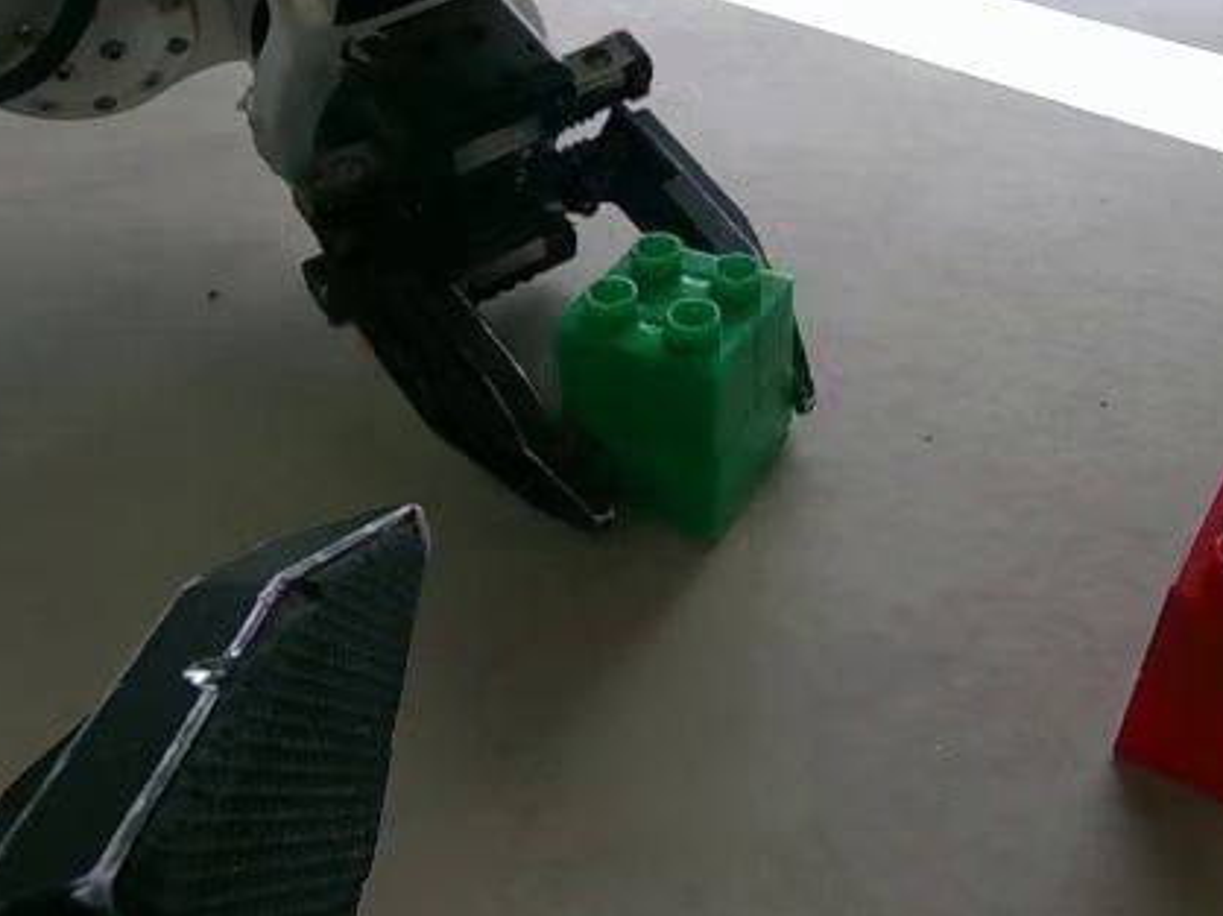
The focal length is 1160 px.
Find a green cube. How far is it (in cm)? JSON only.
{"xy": [674, 358], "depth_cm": 18.8}
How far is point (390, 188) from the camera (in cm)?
22.2
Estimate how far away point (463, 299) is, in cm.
22.3
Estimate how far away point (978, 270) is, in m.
0.27
